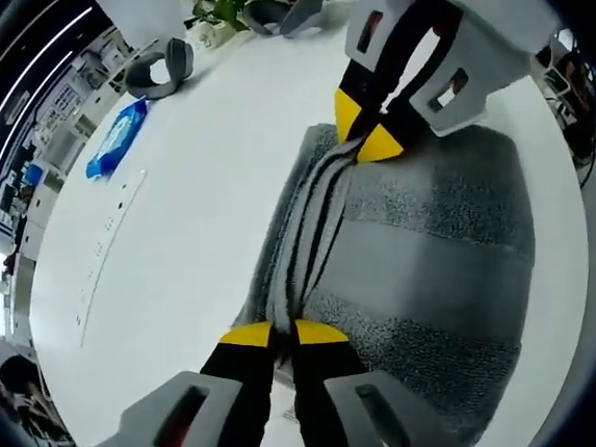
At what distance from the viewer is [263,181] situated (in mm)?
179

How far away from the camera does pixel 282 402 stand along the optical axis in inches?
4.37

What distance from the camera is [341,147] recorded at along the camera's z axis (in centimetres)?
14.4

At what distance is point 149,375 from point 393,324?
214 millimetres

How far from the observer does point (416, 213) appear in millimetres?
110

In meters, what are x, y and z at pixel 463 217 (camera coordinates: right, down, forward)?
(0.089, -0.003, 0.094)

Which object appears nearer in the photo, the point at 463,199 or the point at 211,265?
the point at 463,199

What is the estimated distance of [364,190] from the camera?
131 millimetres

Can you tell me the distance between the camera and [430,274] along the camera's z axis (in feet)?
0.307

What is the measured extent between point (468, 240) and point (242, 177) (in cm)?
17.5

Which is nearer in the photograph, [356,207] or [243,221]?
[356,207]

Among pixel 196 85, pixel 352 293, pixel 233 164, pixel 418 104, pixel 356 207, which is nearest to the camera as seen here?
pixel 418 104

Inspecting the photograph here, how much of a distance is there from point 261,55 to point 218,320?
385 millimetres

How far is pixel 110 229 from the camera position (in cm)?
22.0

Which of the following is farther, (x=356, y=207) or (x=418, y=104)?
(x=356, y=207)

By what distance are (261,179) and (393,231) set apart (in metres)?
0.115

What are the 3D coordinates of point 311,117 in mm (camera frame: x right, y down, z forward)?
(13, -102, 196)

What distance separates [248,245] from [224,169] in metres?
0.083

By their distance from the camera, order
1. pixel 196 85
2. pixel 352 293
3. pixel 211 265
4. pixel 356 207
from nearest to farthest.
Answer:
pixel 352 293, pixel 356 207, pixel 211 265, pixel 196 85

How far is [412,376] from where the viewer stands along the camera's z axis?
0.076m

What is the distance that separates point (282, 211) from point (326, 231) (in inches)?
1.36

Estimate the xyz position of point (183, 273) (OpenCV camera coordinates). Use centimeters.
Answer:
(-9.6, 4.3, 16.5)

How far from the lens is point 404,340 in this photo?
0.087 metres
